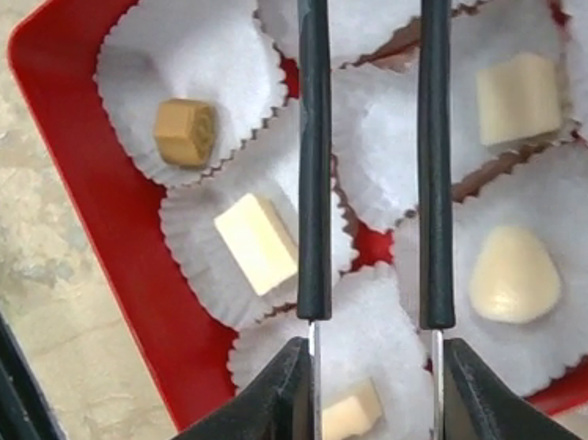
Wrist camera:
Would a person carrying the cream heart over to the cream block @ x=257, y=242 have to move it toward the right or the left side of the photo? left
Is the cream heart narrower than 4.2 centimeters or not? yes
